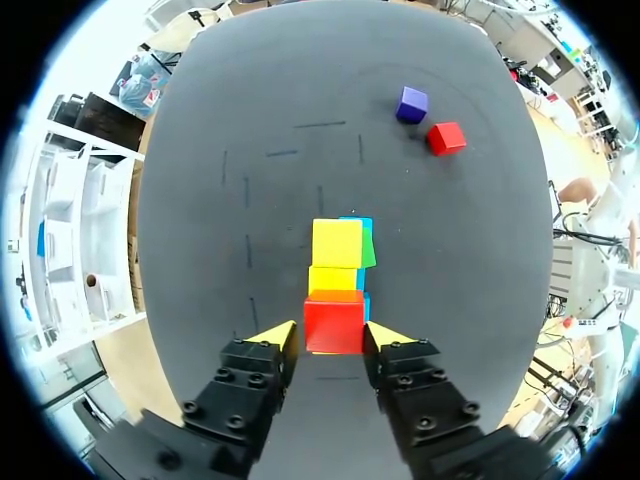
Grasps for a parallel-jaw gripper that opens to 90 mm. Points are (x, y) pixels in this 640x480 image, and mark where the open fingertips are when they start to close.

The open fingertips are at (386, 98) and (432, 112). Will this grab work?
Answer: Yes

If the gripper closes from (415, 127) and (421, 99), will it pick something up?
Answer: Yes

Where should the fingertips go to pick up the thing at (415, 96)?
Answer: [[389, 101], [429, 117]]

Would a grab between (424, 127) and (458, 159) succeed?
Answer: Yes

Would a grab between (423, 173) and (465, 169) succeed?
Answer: No

